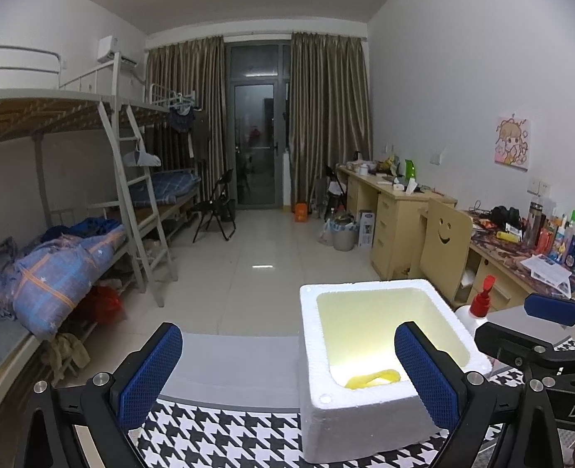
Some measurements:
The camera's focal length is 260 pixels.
(1) Which is further off, the white foam box at (369, 409) or the point at (244, 338)? Use a full sentence.
Solution: Out of the white foam box at (369, 409) and the point at (244, 338), the one further from the camera is the point at (244, 338).
(2) Report the point-to-point distance between the houndstooth cloth at (223, 437) and the point at (393, 98). Roughly is fine. Use a full sentence.
Solution: The houndstooth cloth at (223, 437) and the point at (393, 98) are 131 inches apart.
(3) Given 6 inches, is the houndstooth cloth at (223, 437) nearer the camera than that?
Solution: no
(4) Which is the more distant of the point at (446, 195) and the point at (393, 98)? Use a full sentence.
Solution: Of the point at (446, 195) and the point at (393, 98), the more remote from the camera is the point at (393, 98).
(5) Distance of the white foam box at (369, 409) relative to the point at (244, 338)? Roughly is fine. Use a full sentence.
Solution: The distance of the point at (244, 338) from the white foam box at (369, 409) is about 13 inches.
(6) Depth of the point at (486, 237) from the viewer? Roughly is fine. Use a full sentence.
Solution: By my estimate, the point at (486, 237) is 36 inches from the camera.
